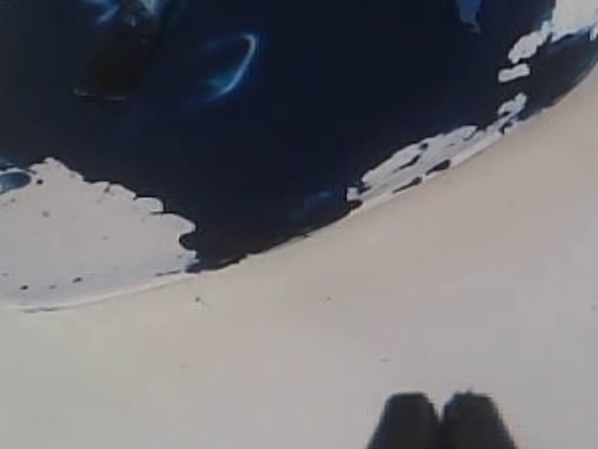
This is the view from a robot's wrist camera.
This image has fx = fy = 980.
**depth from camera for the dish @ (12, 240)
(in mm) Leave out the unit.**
292

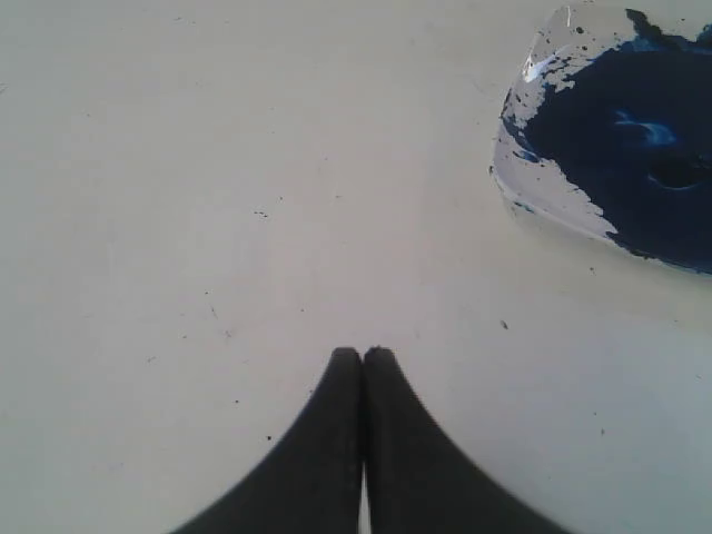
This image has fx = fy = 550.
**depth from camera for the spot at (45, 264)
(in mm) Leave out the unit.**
244

